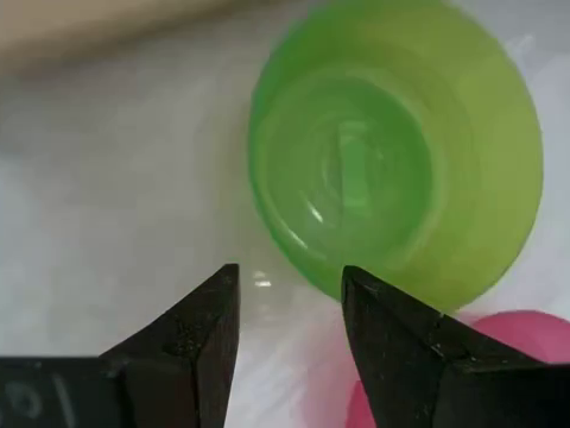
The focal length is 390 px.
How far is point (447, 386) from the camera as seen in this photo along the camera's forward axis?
0.059m

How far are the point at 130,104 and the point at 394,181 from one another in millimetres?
128

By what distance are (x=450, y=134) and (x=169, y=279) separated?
6.00 inches

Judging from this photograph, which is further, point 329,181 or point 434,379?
point 329,181

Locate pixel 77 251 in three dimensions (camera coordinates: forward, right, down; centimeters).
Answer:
(14.9, -8.4, 1.5)

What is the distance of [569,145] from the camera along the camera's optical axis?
0.236 m

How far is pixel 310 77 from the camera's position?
7.11 inches

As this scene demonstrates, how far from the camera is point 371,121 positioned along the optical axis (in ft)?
0.627

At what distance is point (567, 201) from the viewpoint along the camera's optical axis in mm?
233

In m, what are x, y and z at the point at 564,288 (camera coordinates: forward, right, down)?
(0.228, 0.157, 0.042)

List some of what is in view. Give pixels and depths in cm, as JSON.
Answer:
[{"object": "lime green bowl", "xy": [394, 155], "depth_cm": 19.4}, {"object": "magenta bowl", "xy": [545, 334], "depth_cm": 21.2}]

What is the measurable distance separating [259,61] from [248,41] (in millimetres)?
10

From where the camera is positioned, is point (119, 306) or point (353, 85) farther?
point (353, 85)

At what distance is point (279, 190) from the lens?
174 millimetres

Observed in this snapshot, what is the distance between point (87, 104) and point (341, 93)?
0.115 m

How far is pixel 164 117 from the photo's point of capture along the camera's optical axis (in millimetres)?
163

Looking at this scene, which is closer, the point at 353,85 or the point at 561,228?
the point at 353,85

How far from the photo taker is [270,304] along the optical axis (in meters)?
0.173
